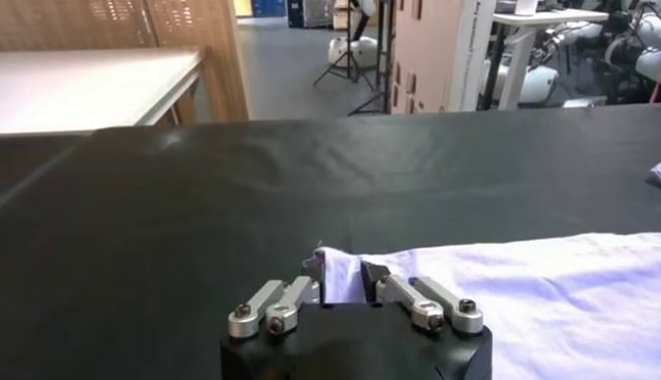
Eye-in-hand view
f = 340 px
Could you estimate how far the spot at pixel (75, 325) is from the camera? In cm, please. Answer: 21.5cm.
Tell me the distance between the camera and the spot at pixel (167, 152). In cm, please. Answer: 39.8cm.
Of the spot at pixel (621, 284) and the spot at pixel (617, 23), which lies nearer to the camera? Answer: The spot at pixel (621, 284).
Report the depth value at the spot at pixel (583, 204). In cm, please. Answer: 29.9cm.
